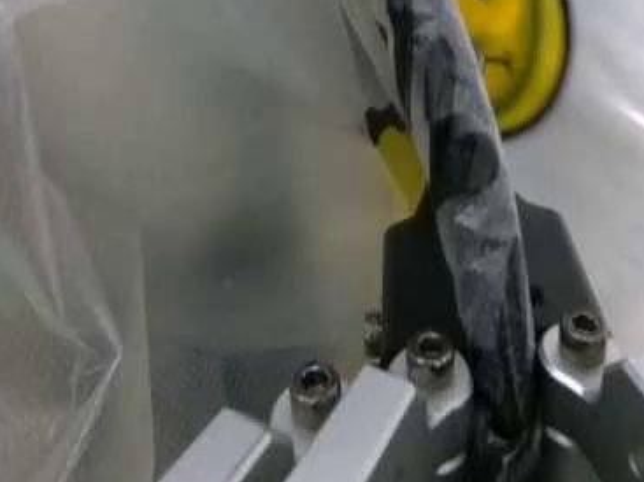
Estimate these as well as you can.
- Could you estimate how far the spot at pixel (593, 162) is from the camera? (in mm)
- 295 mm
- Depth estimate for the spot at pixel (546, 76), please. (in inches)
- 11.7 in
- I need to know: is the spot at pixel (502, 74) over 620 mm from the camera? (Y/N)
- N
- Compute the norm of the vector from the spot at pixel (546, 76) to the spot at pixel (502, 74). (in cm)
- 2.6 cm
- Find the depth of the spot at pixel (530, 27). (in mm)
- 296 mm
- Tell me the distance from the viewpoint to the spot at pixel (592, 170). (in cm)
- 29.6 cm
